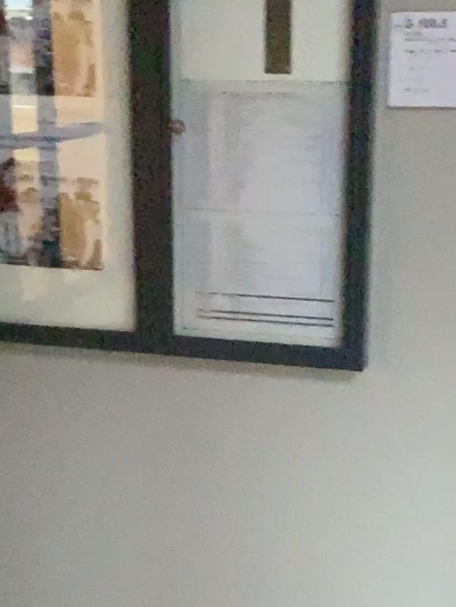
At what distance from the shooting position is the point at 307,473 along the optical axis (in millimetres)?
2910

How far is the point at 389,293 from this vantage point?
275 cm

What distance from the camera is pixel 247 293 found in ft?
9.37

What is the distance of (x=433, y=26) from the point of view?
259 centimetres

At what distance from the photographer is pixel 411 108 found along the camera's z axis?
8.65ft

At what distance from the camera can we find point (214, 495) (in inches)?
118

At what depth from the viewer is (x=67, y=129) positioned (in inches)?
115

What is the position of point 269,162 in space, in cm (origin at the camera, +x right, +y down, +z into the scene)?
(10, -33, 277)

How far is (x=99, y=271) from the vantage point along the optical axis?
2.96 m

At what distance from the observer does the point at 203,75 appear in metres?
2.77
